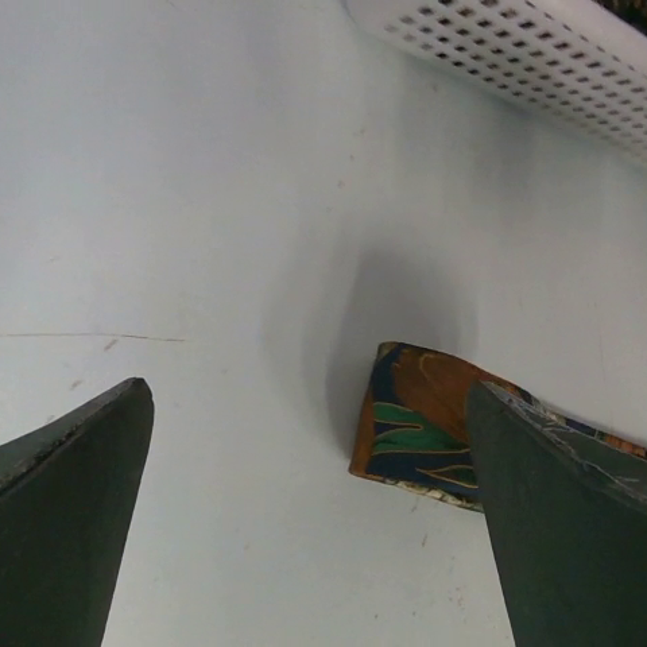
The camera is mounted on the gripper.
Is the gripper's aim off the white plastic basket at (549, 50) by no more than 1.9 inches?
No
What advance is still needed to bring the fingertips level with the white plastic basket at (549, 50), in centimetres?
16.6 centimetres ahead.
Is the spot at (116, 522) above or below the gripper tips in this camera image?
In the camera image, the spot at (116, 522) is below the gripper tips.
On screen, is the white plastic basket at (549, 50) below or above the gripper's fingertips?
The white plastic basket at (549, 50) appears above the gripper's fingertips in the photo.
